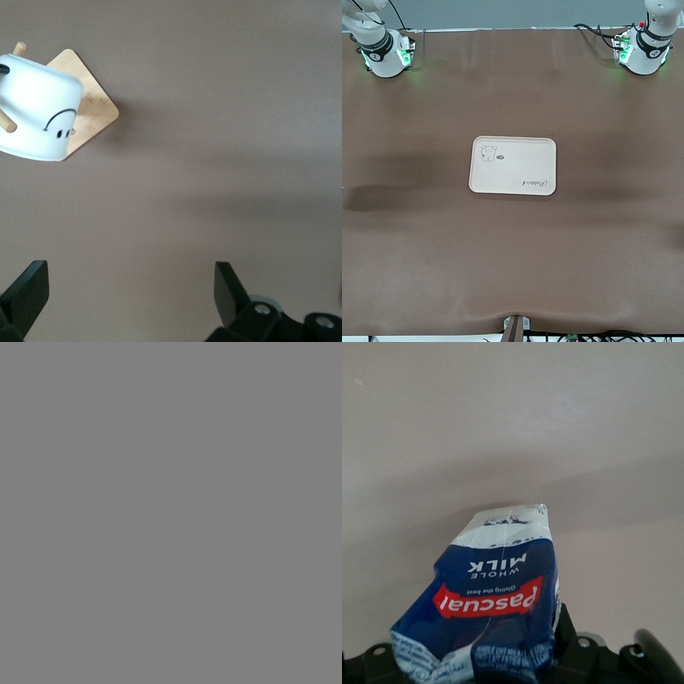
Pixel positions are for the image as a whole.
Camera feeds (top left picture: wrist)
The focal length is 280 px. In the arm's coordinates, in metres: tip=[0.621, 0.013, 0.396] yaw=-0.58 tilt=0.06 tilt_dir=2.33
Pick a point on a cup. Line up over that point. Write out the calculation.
Cup: at (34, 112)
Spot straight below the gripper: (155, 186)
Gap right in the image ≈ -0.105 m
Gap up in the image ≈ 0.111 m
Image right, in the arm's axes = (cos(yaw), sin(yaw)) = (cos(-0.58), sin(-0.58)) = (0.836, -0.548)
Image up, in the arm's axes = (-sin(yaw), cos(yaw)) = (0.548, 0.836)
Move = gap right × image right + gap up × image up = -0.105 × (0.836, -0.548) + 0.111 × (0.548, 0.836) = (-0.027, 0.150) m
New position = tip + move = (0.621, 0.013) + (-0.027, 0.150) = (0.594, 0.163) m
Length of the move = √((-0.027)² + 0.150²) = 0.152 m
Lined up to begin with (within 0.02 m)? 0.152 ≥ 0.02, so no
